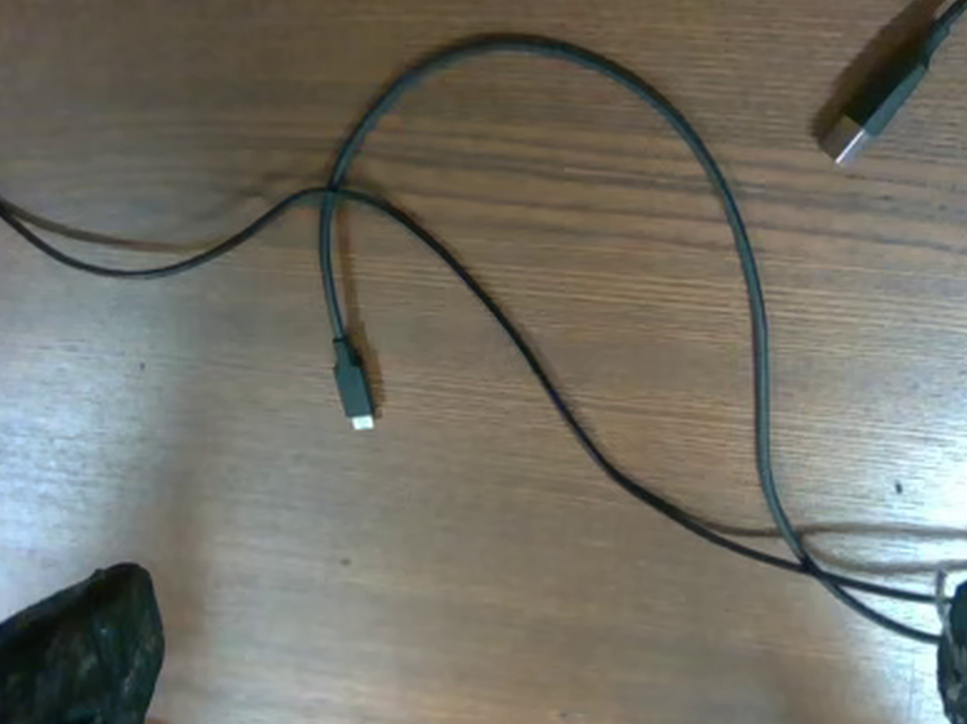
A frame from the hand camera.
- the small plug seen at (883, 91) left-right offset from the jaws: Right: 10.0 cm
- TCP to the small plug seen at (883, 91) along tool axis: 18.7 cm
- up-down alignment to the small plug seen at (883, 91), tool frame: Up: 3.1 cm
